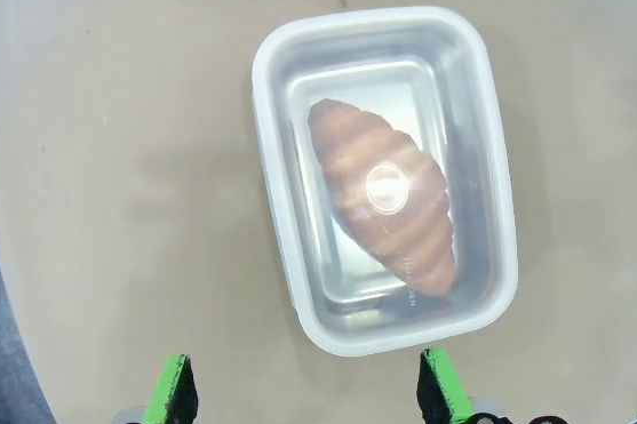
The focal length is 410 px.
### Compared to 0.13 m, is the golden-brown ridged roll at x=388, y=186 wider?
no

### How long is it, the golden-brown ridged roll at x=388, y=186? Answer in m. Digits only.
0.141

